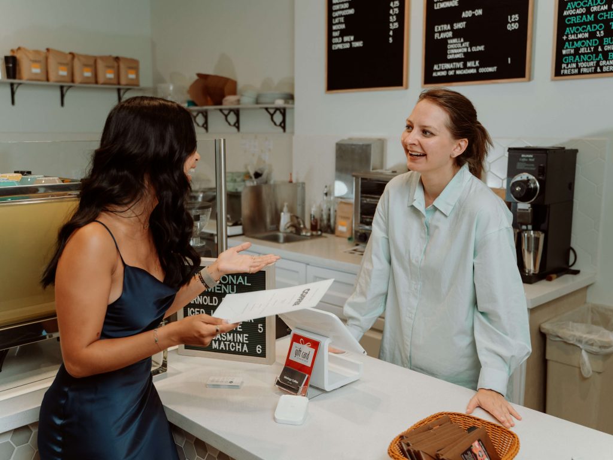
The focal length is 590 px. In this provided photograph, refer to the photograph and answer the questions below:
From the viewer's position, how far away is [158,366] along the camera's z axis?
5.58ft

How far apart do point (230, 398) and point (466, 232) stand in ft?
2.72

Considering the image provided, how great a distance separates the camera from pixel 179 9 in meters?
5.34

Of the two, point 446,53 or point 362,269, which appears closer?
point 362,269

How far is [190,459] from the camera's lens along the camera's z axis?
1586 millimetres

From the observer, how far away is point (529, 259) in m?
2.74

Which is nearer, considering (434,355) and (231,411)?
(231,411)

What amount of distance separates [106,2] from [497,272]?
482 centimetres

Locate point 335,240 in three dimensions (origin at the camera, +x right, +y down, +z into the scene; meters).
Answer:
(0.19, 0.07, 3.81)

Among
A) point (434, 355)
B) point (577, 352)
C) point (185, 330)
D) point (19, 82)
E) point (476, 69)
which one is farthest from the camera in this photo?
point (19, 82)

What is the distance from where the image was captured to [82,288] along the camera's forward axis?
116cm

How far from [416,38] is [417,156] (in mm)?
1876

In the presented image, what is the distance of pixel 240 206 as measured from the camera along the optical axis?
4336mm

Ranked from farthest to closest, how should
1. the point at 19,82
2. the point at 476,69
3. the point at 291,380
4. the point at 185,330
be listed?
the point at 19,82 > the point at 476,69 > the point at 291,380 > the point at 185,330

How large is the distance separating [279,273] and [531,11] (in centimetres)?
198

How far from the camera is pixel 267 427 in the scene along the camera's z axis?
1378 millimetres

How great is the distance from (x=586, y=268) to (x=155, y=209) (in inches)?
91.0

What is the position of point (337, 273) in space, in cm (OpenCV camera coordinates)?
(17, 24, 321)

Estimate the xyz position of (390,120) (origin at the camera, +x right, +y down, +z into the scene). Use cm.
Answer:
(52, -68, 365)

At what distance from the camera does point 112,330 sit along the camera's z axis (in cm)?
128

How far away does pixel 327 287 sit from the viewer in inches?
55.8

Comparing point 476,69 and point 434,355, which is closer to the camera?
point 434,355

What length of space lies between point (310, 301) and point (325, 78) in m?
2.89
